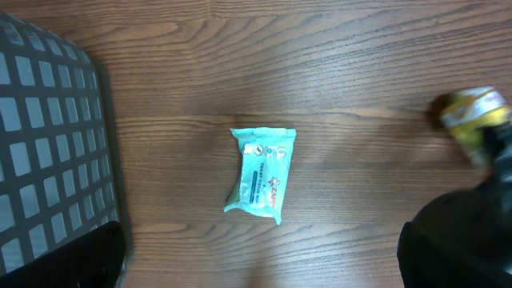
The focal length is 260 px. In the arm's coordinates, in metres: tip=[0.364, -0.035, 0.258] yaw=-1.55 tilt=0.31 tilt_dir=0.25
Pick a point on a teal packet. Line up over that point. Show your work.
Teal packet: at (266, 143)
Going straight down, the gripper lands at: (270, 140)
Offset right in the picture ~ -0.006 m
Offset up in the picture ~ -0.004 m
Picture right, in the arm's axes = (cos(yaw), sin(yaw)) = (cos(-1.55), sin(-1.55)) = (0.021, -1.000)
Picture up, in the arm's axes = (-sin(yaw), cos(yaw)) = (1.000, 0.021)
Move = offset right * picture right + offset up * picture up = -0.006 * (0.021, -1.000) + (-0.004) * (1.000, 0.021) = (-0.004, 0.006) m
Goal = tip + move = (0.364, -0.035) + (-0.004, 0.006) = (0.360, -0.029) m
Length of the move = sqrt((-0.004)**2 + 0.006**2) = 0.007 m
Lined up before the move (within 0.02 m)? 0.007 < 0.02, so yes
